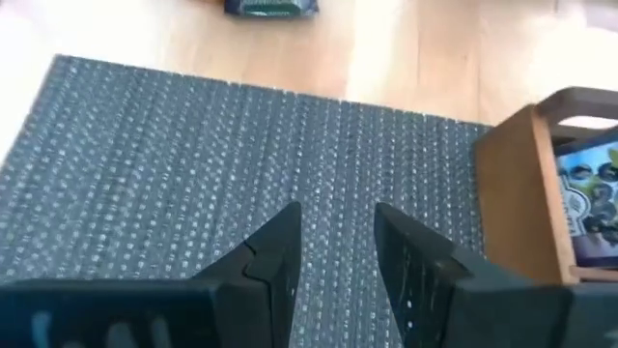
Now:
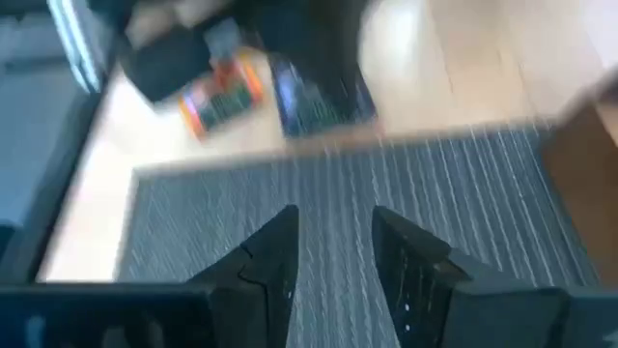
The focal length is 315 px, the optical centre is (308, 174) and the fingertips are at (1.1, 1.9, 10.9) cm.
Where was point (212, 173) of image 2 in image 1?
[147, 70]
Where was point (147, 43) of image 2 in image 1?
out of view
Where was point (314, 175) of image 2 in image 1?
[266, 112]
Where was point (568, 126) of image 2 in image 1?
[505, 123]
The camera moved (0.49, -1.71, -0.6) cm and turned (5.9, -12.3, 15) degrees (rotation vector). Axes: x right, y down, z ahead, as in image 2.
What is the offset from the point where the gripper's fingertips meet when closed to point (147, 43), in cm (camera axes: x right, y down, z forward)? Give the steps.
Match in image 1: out of view, so can't triangulate
Estimated depth ≈ 11.2 cm
Right of the camera = (x - centre x) × depth / focal length = (147 - 308) × 11.2 / 315 = -5.7 cm
Down from the camera = (y - centre y) × depth / focal length = (43 - 174) × 11.2 / 315 = -4.7 cm
From the fingertips = (right, down, depth) - fingertips = (-5.7, -4.7, 11.2) - (1.1, 1.9, 10.9) = (-6.8, -6.6, 0.3) cm
Between the fingers? no
